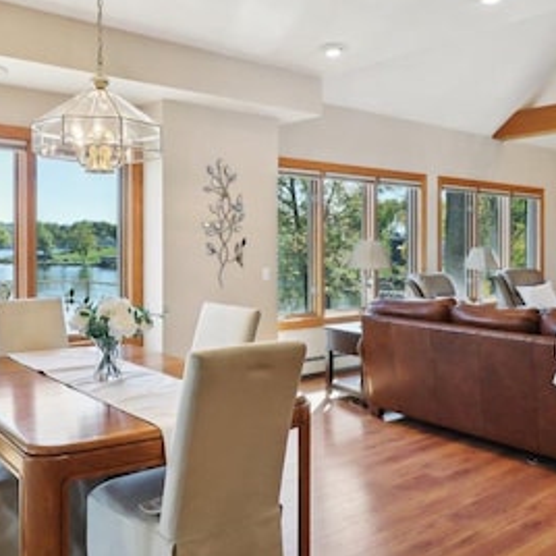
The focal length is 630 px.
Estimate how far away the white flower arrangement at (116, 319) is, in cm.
273.2
